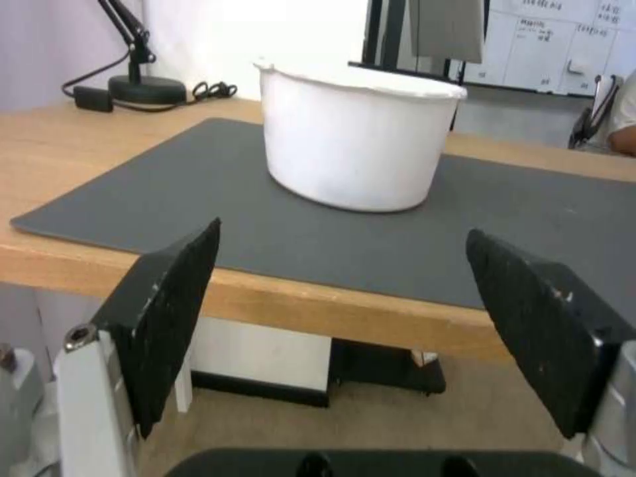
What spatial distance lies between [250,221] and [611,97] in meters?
2.393

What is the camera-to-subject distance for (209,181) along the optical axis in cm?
34.5

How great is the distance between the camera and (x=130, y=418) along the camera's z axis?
0.078m

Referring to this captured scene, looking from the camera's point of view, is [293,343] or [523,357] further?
[293,343]

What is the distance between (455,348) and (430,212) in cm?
14.9

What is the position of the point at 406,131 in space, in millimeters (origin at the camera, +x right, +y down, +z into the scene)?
(81, -72, 286)

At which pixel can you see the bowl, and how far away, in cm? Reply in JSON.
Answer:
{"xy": [362, 139], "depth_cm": 28.4}

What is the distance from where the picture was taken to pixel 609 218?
0.399 meters

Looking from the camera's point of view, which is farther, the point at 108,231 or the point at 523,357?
the point at 108,231

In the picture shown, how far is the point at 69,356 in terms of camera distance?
7.1 cm

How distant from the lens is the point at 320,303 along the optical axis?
21.8 centimetres

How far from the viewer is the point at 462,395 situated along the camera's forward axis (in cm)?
124.7

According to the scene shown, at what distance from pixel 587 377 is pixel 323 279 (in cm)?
16.5

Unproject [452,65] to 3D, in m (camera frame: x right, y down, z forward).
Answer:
(1.110, -1.060, 2.605)

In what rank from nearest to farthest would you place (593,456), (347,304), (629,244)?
(593,456)
(347,304)
(629,244)

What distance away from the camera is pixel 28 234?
9.14 inches

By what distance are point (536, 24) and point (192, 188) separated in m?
3.087

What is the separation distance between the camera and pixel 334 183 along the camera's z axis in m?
0.305
